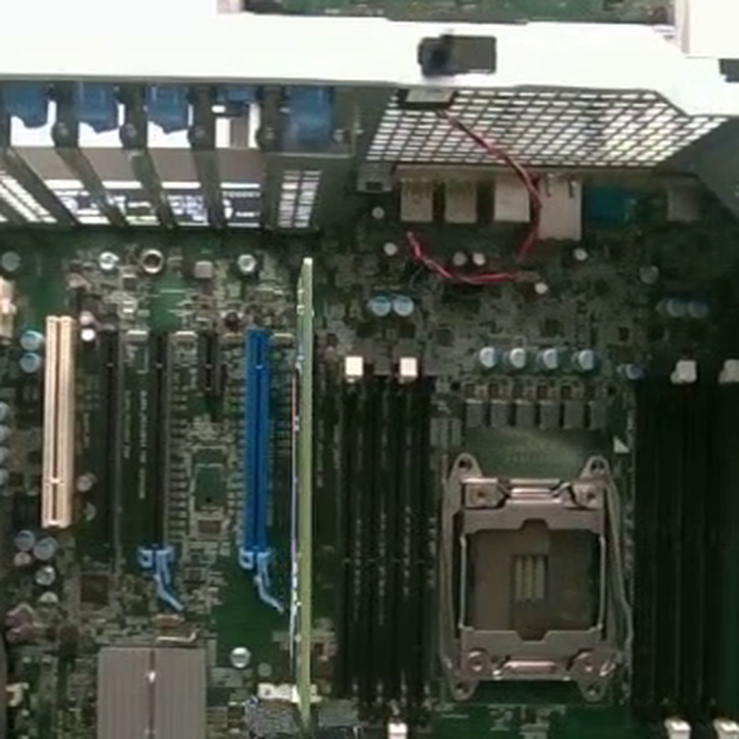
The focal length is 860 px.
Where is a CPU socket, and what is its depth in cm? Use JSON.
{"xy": [529, 560], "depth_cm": 35.6}
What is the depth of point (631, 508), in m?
0.36
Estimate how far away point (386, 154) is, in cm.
31.7
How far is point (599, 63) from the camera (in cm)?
21.1
